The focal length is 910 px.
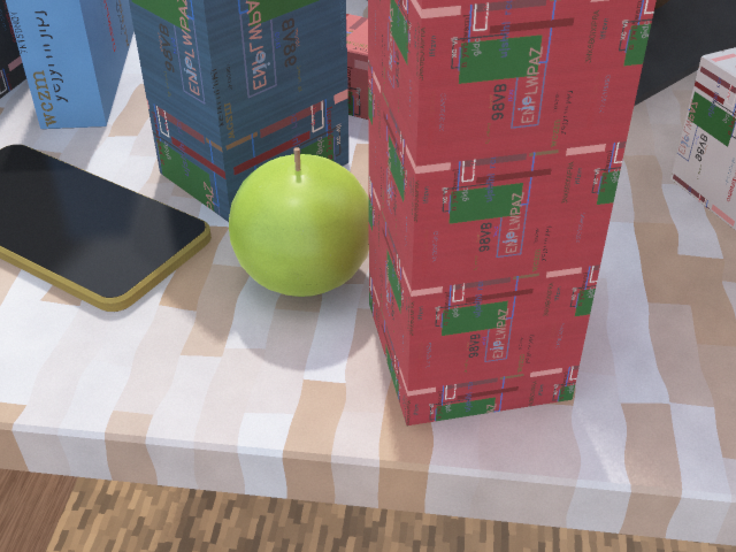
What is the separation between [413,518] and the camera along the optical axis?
139.3 centimetres

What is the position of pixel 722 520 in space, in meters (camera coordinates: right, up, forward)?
(0.131, -0.090, 0.339)

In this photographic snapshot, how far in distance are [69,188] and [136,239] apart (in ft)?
0.202

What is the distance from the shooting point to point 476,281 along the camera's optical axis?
1.028 ft

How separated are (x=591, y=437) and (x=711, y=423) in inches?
1.90

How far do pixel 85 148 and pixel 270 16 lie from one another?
16.1 cm

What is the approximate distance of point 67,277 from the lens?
1.355 feet

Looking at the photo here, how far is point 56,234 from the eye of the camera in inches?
17.25

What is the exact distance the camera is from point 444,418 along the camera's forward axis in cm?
35.7

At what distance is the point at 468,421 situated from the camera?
0.358 meters

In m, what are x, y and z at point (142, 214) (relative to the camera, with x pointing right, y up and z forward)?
(-0.112, 0.031, 0.450)

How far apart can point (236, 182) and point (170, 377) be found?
11.2 cm

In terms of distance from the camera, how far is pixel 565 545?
4.450 feet

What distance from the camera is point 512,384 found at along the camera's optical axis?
0.352 m
